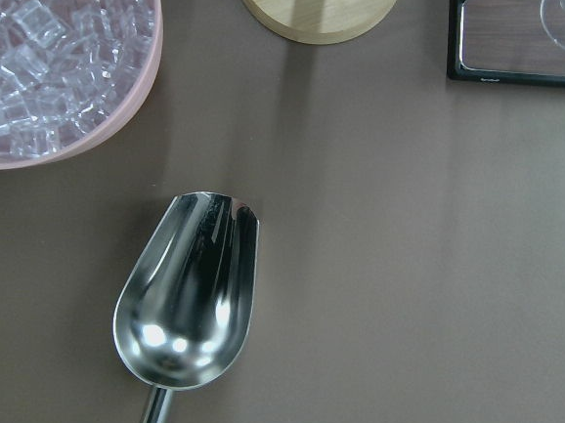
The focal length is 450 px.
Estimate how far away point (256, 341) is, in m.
0.367
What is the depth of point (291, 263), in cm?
37.3
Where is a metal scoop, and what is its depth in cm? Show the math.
Location: (184, 307)
Opposite edges: (149, 383), (240, 202)
Span in the image = √((240 - 149)² + (383 - 202)²) = 203 px
Real span ≈ 14.8 cm
Distance from the camera = focal length × real span / span in the image = 450 × 14.8 / 203 = 32.8 cm
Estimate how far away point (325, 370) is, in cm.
36.7
